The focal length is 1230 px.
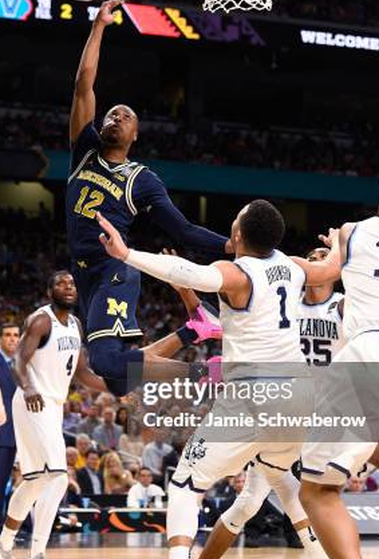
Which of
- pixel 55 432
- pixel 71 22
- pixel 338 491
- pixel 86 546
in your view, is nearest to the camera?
pixel 338 491

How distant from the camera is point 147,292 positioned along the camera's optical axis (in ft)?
86.6

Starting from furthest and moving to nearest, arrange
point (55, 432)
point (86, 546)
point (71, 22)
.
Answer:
point (71, 22) > point (86, 546) > point (55, 432)

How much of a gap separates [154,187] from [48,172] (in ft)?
64.2

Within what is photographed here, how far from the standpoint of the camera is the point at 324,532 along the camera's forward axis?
543cm

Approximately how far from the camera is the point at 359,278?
5718 mm

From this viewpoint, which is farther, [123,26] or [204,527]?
[123,26]

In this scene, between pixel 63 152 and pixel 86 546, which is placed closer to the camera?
pixel 86 546

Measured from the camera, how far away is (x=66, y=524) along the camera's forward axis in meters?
13.4

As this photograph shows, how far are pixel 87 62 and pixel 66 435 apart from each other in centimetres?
856

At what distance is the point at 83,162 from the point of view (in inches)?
285

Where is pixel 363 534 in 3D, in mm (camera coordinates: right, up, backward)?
(1870, -2733, -13243)

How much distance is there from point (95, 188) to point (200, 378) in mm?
1370

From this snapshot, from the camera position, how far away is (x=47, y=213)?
29.0 m

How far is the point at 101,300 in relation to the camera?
709 cm

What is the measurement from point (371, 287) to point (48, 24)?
21854 millimetres

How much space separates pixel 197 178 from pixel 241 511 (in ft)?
70.2

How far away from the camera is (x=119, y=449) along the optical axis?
15.2 meters

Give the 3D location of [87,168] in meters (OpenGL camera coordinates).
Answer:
(-0.60, 0.65, -7.22)

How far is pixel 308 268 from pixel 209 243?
685 mm

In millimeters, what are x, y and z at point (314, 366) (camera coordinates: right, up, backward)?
(830, -580, -8206)

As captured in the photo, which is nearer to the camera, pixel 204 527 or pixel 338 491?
pixel 338 491

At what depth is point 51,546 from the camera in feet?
40.4
